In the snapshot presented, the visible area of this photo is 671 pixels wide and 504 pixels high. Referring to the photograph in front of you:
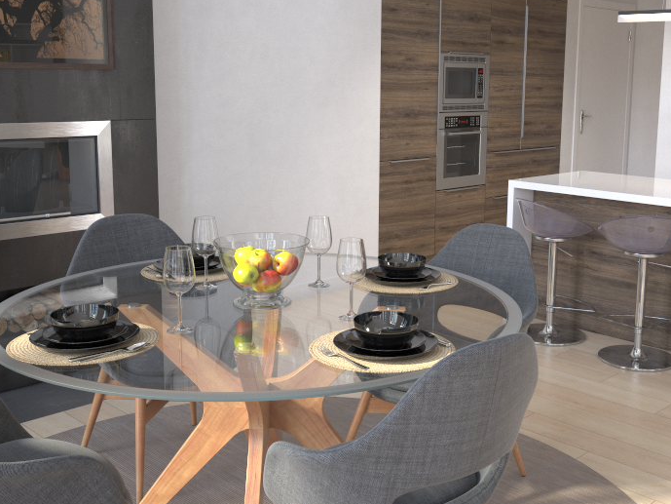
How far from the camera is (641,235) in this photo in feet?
13.5

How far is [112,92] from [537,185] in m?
2.31

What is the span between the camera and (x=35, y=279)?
13.3 feet

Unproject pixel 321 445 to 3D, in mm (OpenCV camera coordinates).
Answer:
(-39, 578, 2611)

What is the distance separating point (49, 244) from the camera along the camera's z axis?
4.07 metres

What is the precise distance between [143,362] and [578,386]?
8.46 feet

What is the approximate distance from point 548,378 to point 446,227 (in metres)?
2.49

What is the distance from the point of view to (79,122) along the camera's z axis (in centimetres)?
407

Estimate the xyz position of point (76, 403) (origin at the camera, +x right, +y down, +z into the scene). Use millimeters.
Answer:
(-1128, 658, 3900)

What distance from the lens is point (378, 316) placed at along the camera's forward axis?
86.2 inches

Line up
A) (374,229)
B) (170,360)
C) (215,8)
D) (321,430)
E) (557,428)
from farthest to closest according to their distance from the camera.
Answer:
(374,229) > (215,8) > (557,428) > (321,430) > (170,360)

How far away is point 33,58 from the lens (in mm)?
3870

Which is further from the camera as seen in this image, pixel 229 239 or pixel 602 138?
pixel 602 138

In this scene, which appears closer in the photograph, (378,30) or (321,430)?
(321,430)

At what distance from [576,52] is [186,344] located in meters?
6.04

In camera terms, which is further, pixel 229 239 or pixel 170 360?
pixel 229 239

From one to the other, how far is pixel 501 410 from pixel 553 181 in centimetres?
320

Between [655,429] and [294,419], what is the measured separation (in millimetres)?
1750

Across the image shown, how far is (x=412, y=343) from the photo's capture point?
2.12 m

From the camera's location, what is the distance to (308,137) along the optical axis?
17.8 ft

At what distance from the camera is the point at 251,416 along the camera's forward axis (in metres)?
2.43

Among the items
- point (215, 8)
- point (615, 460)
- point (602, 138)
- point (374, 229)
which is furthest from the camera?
point (602, 138)

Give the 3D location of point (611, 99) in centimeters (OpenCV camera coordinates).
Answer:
(256, -141, 784)
